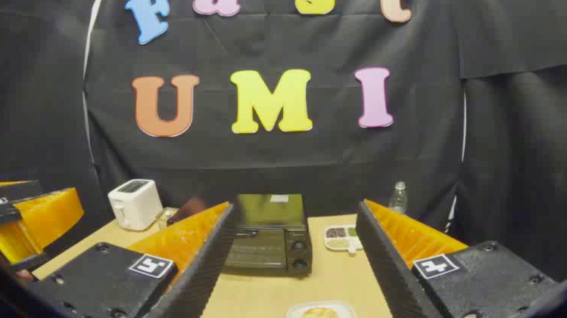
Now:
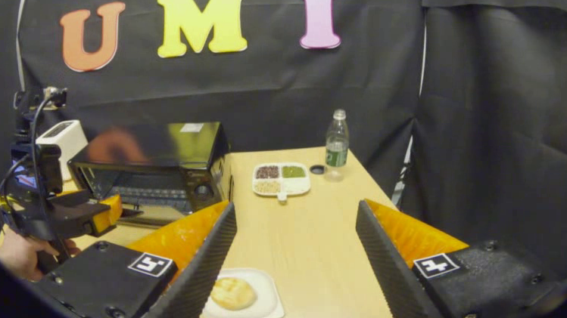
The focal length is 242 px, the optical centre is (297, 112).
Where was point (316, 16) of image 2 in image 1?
[372, 97]
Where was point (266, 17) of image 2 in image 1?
[328, 99]
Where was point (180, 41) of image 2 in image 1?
[253, 120]
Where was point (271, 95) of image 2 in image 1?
[335, 168]
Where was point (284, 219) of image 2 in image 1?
[355, 266]
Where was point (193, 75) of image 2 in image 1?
[264, 149]
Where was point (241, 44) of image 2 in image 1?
[307, 125]
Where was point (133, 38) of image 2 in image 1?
[208, 113]
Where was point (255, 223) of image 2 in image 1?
[331, 269]
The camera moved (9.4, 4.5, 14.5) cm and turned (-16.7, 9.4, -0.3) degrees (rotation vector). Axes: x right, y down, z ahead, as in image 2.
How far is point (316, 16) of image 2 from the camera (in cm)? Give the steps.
In image 1: (372, 97)
Lens distortion: too large to triangulate
Depth by eye ≈ 87.4 cm
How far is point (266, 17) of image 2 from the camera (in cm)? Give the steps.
In image 1: (328, 99)
Lens distortion: too large to triangulate
Depth by eye ≈ 85.4 cm
